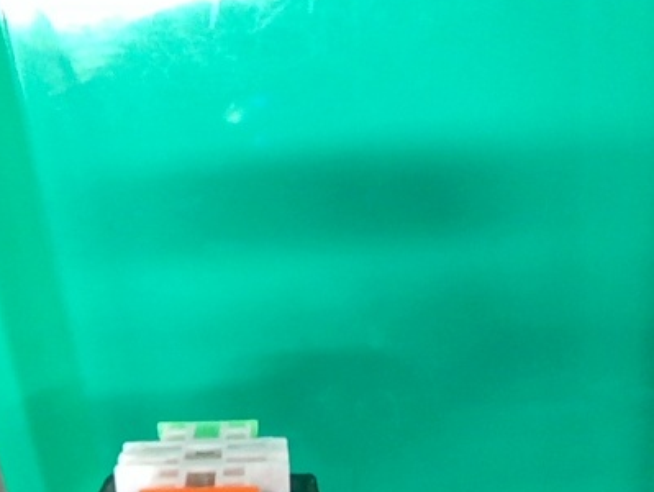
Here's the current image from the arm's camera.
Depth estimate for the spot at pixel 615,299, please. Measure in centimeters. 23.1 cm.
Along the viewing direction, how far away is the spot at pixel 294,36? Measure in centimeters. 20.1 cm.
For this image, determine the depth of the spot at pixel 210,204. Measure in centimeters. 21.1 cm.
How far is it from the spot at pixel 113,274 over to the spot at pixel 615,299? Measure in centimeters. 17.4 cm.
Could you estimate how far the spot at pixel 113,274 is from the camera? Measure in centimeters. 21.3 cm.
